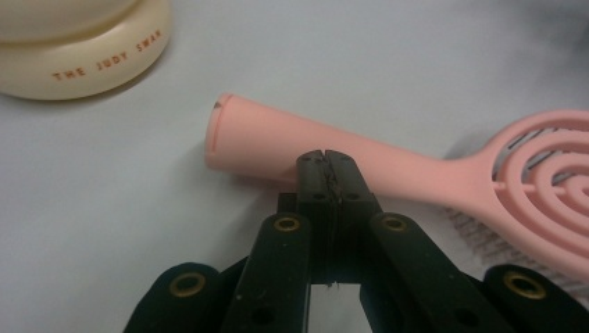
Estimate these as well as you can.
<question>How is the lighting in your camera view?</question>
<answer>Rather dim and a bit hazy.</answer>
<question>Depth reading at the pink hairbrush at (417,181)?</question>
<answer>0.11 m.</answer>
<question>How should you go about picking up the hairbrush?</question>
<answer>Open your jaws, line them up across the handle and close them gently around it.</answer>
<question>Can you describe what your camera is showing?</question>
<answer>Your dark gripper jaws are over the handle of a pink hairbrush on a white surface, with part of a cream-coloured round object with orange lettering at the upper left.</answer>
<question>How far away from the viewer does the spot at pixel (435,85) sit?</question>
<answer>0.18 m.</answer>
<question>Along the camera's depth axis, how much farther is the spot at pixel (486,17) than the spot at pixel (289,57)?</question>
<answer>0.04 m.</answer>
<question>What is the true 3D distance from the spot at pixel (435,85) to the pink hairbrush at (417,181)?</question>
<answer>0.09 m.</answer>
